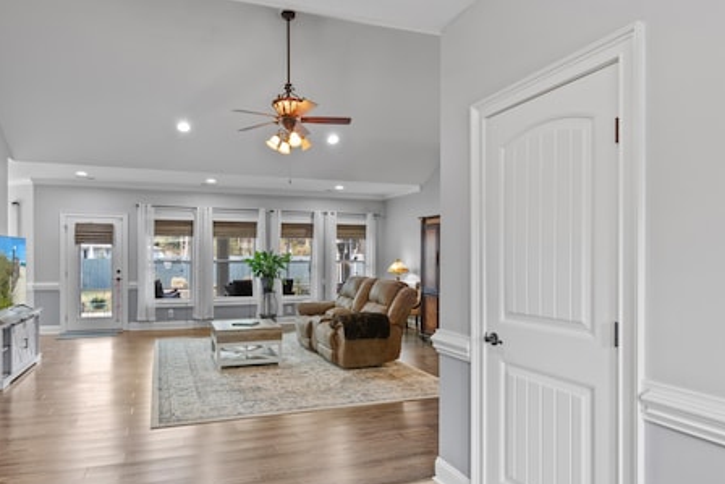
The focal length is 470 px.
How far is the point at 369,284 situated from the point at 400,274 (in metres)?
2.22

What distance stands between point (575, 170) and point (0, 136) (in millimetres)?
6616

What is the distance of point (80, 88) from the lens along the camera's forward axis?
17.9ft

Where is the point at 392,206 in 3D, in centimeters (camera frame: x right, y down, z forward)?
(60, -73, 999)

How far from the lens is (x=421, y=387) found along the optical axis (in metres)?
4.82

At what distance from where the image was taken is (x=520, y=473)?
7.26ft

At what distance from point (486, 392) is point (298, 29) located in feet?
14.9

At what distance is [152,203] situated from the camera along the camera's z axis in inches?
333

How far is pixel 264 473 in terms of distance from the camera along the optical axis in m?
2.81

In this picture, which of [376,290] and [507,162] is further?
[376,290]

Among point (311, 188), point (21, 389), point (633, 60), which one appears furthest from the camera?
point (311, 188)

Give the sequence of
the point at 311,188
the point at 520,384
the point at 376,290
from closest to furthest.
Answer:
the point at 520,384, the point at 376,290, the point at 311,188

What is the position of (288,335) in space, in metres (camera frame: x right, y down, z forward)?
(-1.26, 1.59, 7.74)

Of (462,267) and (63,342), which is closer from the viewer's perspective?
(462,267)

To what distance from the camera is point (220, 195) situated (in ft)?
29.3

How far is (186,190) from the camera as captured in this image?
8.63 metres

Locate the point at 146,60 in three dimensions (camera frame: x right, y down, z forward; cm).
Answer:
(-250, -207, 534)

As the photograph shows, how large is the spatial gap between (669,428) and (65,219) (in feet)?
29.3

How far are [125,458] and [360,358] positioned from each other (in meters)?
3.02

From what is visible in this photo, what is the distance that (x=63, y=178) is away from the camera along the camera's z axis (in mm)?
7576

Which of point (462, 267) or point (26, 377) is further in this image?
point (26, 377)

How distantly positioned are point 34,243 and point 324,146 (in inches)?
209

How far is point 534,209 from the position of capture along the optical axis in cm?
217
